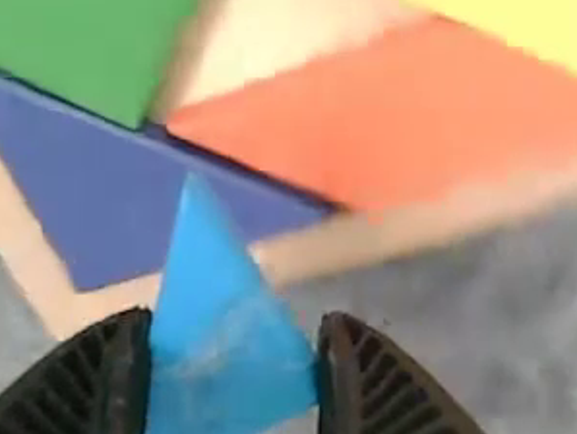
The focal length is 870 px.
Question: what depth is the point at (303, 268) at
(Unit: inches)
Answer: roughly 6.0 in

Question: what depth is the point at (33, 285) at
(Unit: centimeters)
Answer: roughly 15.7 cm

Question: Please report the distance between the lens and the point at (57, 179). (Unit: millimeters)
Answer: roughly 147 mm

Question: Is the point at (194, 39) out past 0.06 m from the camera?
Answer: yes

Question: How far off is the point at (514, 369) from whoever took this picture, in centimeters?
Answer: roughly 17.1 cm

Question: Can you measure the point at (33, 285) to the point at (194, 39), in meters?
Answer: roughly 0.054 m

